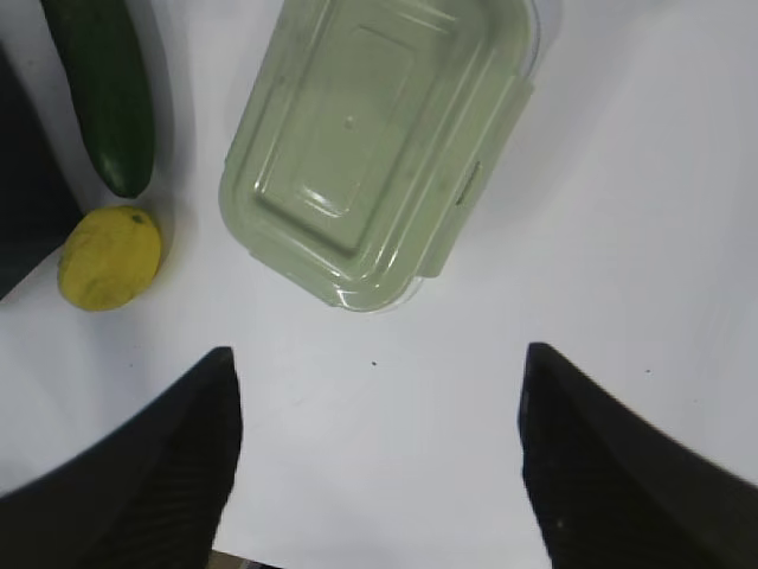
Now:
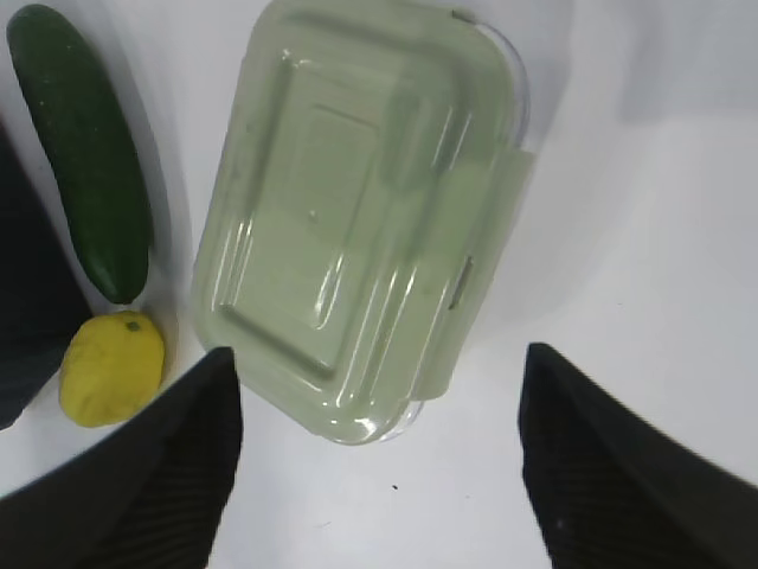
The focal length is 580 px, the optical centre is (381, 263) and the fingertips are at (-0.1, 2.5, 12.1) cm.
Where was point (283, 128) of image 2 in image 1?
[328, 42]
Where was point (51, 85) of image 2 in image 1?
out of view
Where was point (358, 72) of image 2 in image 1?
[402, 1]
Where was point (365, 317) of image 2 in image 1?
[387, 206]
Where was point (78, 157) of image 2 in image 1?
[95, 54]
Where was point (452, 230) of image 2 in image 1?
[468, 139]
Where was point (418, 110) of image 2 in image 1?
[452, 39]
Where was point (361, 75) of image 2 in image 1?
[405, 3]
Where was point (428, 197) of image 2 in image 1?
[452, 111]
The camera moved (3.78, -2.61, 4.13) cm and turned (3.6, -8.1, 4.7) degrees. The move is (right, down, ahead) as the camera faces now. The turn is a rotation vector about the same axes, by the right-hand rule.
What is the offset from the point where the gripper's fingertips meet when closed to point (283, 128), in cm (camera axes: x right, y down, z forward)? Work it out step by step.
Same point in image 1: (328, 42)
Lens distortion: small
Corrected for the turn = (328, 42) rotated by (-3.6, 8.1, -4.7) degrees = (394, 85)
Disparity in x = 394 - 283 = 111 px
Pixels from centre = 394 - 381 = 13 px
Depth = (focal length · move right - pixels from centre · move ahead) / disparity = (580 · 3.78 - 13 · 4.13) / 111 = (2192.4 - 53.69) / 111 = 2138.71 / 111 = 19.3 cm
Right of the camera = (x - centre x) · depth / focal length = (283 - 381) · 19.3 / 580 = -3.3 cm
Down from the camera = (y - centre y) · depth / focal length = (128 - 263) · 19.3 / 580 = -4.5 cm
Offset = (right, down, depth) - fingertips = (-3.3, -4.5, 19.3) - (-0.1, 2.5, 12.1) = (-3.2, -7.0, 7.2) cm
Would closing now pinch that exact spot? no
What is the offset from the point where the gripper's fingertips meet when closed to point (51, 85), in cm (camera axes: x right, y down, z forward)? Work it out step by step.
Same point in image 1: out of view, so can't triangulate
Depth ≈ 29.4 cm
Right of the camera ≈ -16.5 cm
Down from the camera ≈ -8.9 cm
Offset = (right, down, depth) - fingertips = (-16.5, -8.9, 29.4) - (-0.1, 2.5, 12.1) = (-16.4, -11.4, 17.3) cm
Would closing now pinch that exact spot? no
